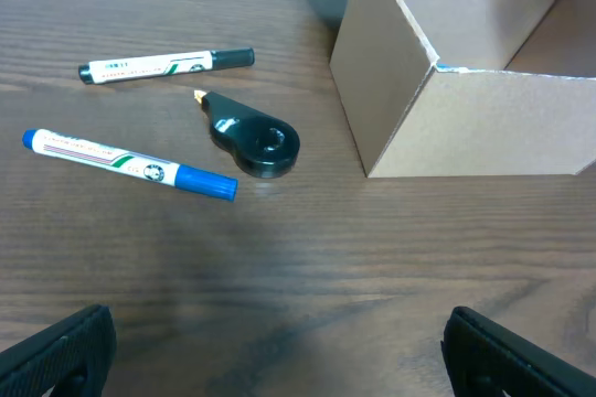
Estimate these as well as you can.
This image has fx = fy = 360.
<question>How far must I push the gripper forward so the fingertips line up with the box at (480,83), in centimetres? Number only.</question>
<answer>13.3</answer>
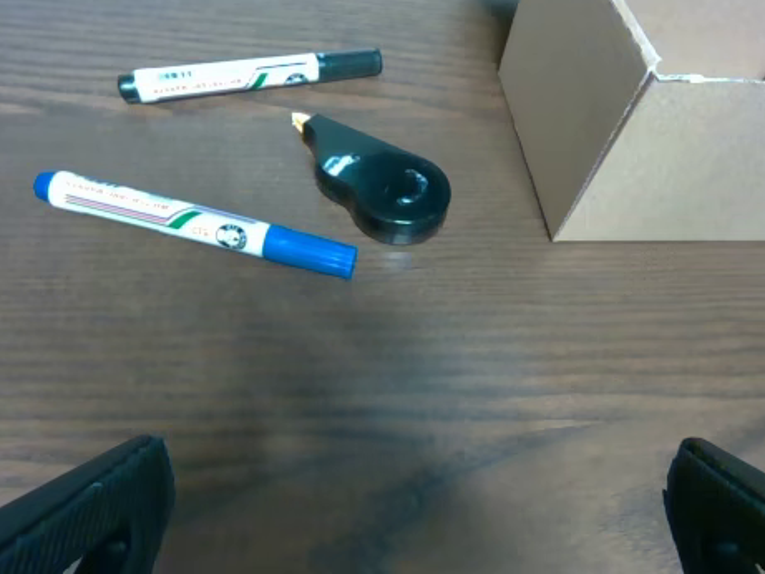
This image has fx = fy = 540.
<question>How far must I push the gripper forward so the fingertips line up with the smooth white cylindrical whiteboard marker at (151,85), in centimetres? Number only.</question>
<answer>21.2</answer>
